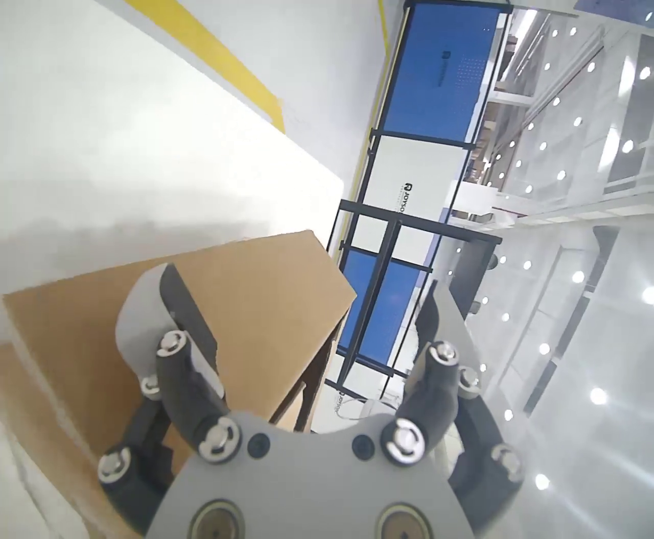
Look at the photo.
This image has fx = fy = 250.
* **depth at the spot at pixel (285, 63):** 114.7 cm
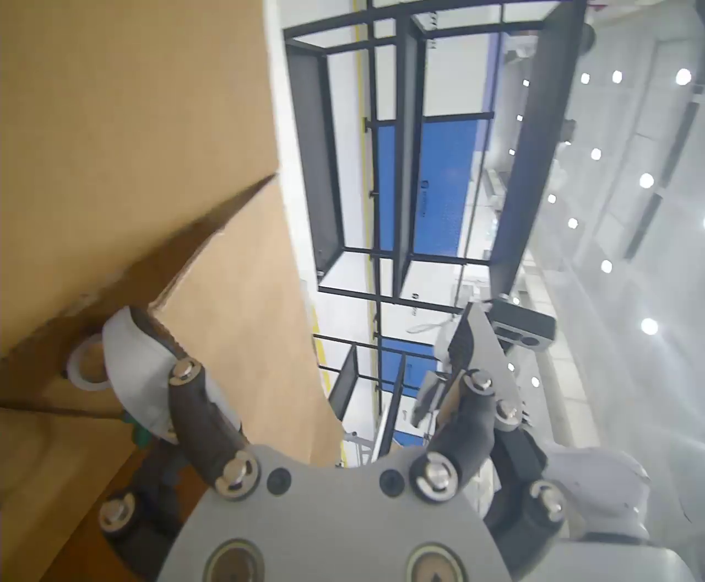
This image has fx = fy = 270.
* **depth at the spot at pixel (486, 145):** 230.2 cm
